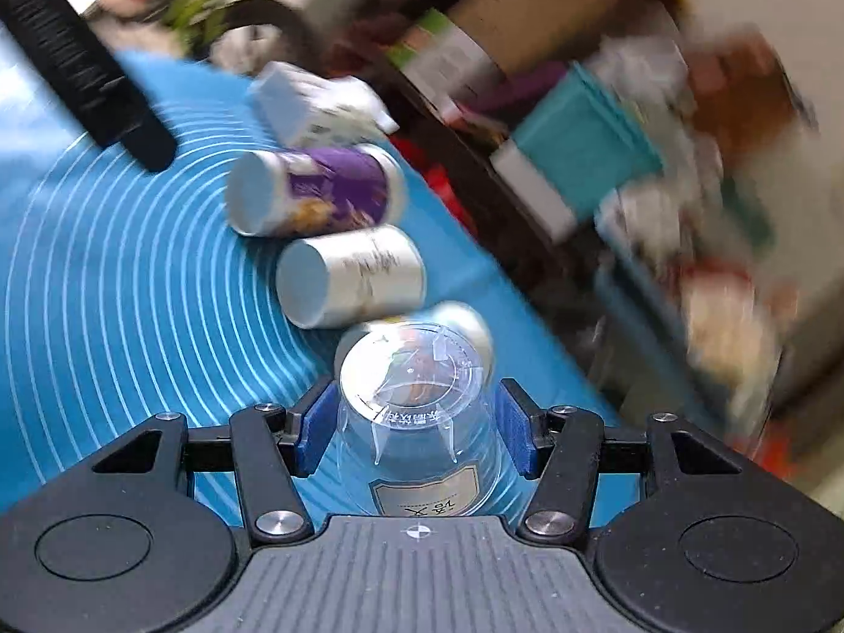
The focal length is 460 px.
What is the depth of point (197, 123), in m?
0.321
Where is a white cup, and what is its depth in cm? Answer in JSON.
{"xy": [370, 273], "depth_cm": 26.3}
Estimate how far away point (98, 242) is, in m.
0.190
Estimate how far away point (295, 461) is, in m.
0.097
